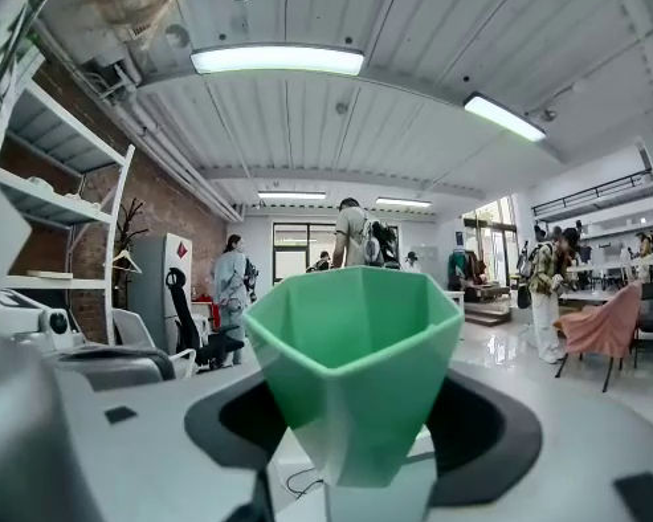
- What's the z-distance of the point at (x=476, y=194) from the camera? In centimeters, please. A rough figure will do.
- 366cm.
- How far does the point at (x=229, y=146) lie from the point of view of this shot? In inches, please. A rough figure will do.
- 103in.
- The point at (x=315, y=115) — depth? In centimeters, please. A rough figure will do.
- 209cm.
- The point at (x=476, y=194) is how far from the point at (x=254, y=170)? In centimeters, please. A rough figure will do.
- 464cm.
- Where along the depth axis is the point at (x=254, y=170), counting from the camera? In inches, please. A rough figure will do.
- 127in.
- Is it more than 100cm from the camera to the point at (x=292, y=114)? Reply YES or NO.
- YES.
